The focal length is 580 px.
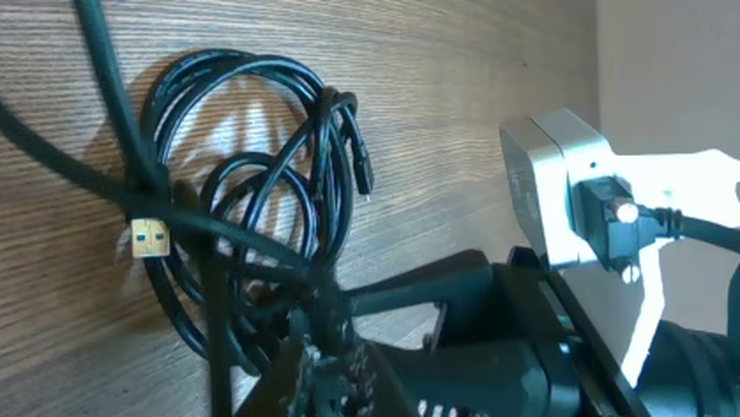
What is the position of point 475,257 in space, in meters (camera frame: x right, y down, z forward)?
(0.039, 0.018, 0.218)

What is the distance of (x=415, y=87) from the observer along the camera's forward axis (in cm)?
38.0

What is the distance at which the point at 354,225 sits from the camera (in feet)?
1.067

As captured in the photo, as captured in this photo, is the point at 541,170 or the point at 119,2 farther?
the point at 119,2

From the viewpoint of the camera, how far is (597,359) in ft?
0.577

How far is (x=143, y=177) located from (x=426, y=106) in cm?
23.5

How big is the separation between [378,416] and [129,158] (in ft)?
0.523

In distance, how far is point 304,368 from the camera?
87 millimetres

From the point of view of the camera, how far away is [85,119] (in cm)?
18.5

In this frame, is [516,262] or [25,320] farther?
[516,262]

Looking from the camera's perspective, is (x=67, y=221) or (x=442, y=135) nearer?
(x=67, y=221)

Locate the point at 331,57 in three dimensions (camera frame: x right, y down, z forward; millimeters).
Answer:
(-21, -80, 300)

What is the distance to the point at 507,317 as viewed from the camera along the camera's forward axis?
195 mm

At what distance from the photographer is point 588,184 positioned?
164 millimetres

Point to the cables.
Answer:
[341,138]

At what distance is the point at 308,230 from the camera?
0.915 ft

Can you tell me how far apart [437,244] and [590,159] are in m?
0.256
